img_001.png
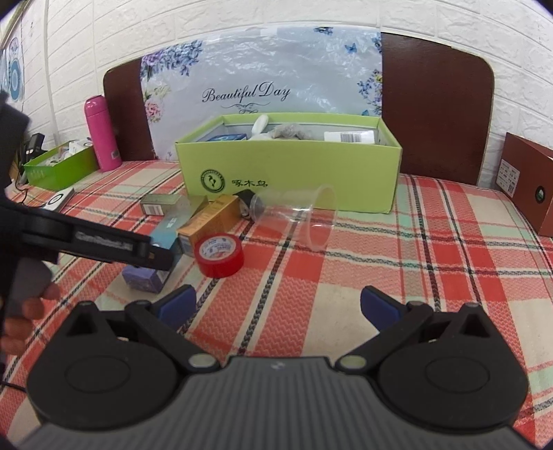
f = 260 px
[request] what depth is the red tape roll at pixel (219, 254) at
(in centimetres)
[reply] 23.3 centimetres
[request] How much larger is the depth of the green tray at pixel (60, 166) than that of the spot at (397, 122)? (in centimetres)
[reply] 6.5 centimetres
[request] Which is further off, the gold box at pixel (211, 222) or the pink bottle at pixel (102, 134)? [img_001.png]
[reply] the pink bottle
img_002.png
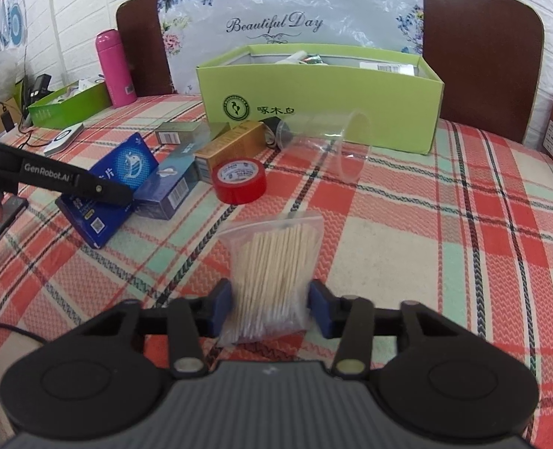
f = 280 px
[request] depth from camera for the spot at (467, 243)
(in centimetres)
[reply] 18.4 centimetres
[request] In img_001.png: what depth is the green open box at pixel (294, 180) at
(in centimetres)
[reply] 30.0 centimetres
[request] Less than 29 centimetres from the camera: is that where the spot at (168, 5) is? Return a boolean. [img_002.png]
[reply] false
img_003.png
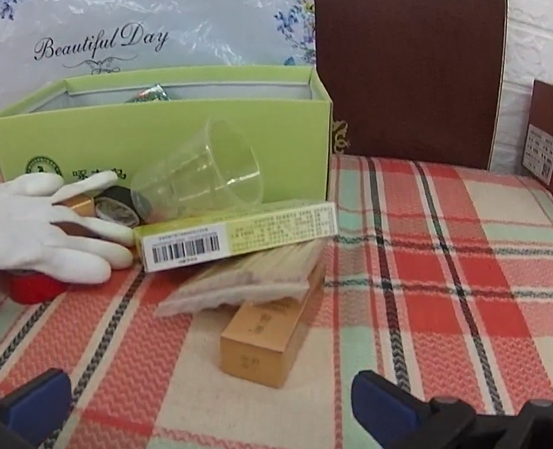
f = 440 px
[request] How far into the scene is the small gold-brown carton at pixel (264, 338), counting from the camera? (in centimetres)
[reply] 19.1 centimetres
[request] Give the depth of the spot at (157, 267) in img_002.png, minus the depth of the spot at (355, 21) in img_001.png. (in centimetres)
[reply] -12.8 centimetres
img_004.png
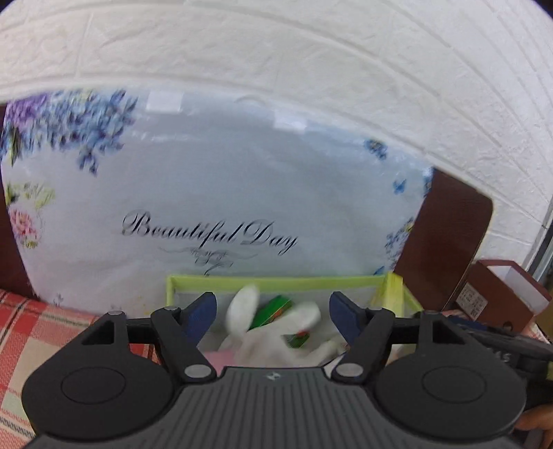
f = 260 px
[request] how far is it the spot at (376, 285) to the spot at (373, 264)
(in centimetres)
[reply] 3.0 centimetres
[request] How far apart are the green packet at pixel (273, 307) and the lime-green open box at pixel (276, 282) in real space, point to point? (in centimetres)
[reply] 2.6 centimetres
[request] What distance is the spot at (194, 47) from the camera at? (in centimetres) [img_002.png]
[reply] 43.7 centimetres
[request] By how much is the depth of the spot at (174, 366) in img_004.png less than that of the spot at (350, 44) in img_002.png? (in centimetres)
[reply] 28.4 centimetres
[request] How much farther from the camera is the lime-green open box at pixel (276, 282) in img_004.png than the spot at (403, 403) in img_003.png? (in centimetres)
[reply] 15.5 centimetres
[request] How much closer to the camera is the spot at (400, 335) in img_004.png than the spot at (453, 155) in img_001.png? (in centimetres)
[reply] 27.8 centimetres
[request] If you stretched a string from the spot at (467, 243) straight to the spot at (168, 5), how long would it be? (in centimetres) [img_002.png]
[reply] 60.8 centimetres
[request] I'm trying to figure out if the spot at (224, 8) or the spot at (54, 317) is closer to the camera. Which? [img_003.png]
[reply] the spot at (54, 317)
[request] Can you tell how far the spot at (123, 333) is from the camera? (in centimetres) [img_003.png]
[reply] 21.8 centimetres
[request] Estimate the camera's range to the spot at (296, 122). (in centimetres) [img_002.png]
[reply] 24.8 centimetres
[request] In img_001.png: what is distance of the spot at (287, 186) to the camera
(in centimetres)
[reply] 30.7 centimetres
